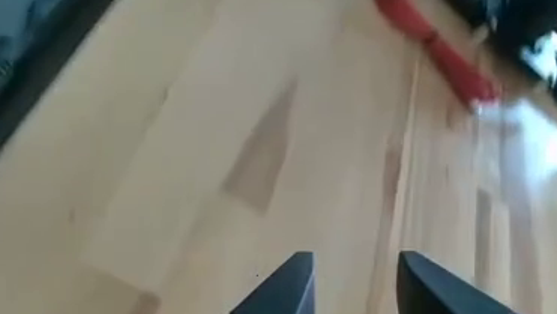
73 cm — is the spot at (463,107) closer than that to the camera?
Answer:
Yes
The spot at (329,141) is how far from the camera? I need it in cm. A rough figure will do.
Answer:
Roughly 35 cm.
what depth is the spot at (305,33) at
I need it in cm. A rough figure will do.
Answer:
Somewhere near 38 cm.
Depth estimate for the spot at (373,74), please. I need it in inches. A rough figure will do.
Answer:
Around 16 in.
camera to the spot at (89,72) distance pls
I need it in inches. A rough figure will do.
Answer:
I'd say 11 in.
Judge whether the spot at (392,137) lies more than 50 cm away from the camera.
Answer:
No
